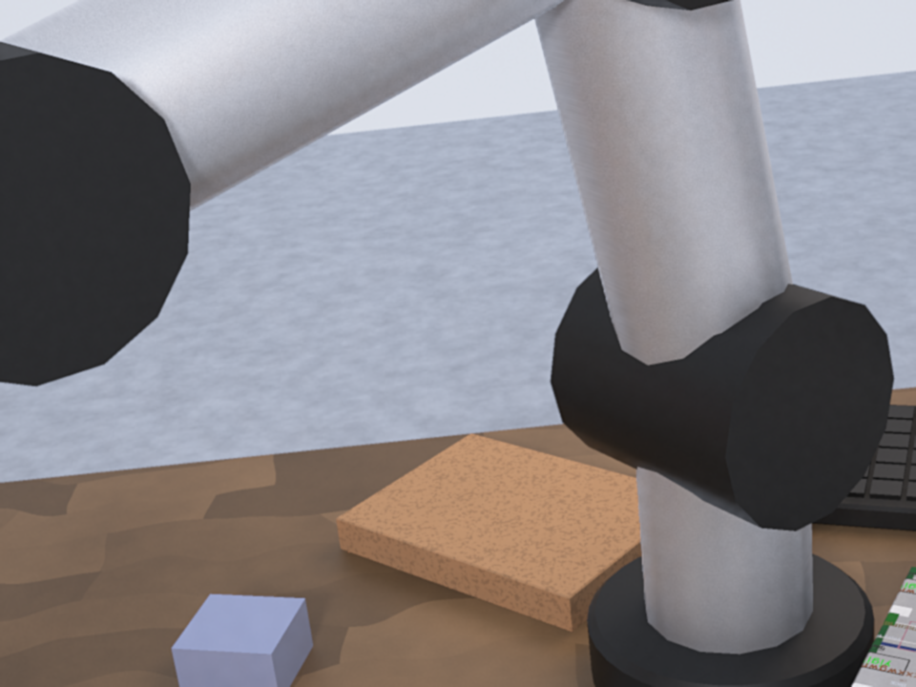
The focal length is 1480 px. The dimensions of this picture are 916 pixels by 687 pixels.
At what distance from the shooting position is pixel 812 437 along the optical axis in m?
0.595

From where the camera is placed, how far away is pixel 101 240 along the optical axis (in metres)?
0.444

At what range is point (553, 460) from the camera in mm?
862

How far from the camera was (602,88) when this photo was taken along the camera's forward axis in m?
0.535

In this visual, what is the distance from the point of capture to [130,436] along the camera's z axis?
293.1 cm

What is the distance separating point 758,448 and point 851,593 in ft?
0.450

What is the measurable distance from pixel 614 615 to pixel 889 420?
0.913 feet

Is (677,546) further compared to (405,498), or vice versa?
(405,498)

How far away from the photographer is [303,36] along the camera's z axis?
46.2cm

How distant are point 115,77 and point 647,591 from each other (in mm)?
351

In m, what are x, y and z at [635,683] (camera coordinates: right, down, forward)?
(0.077, 0.148, 0.640)

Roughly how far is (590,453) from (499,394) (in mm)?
2017

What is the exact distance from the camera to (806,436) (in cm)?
59.2

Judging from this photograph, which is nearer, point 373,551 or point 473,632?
point 473,632

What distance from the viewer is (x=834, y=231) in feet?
11.811

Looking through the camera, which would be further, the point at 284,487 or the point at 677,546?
the point at 284,487

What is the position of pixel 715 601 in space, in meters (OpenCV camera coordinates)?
(0.110, 0.111, 0.634)
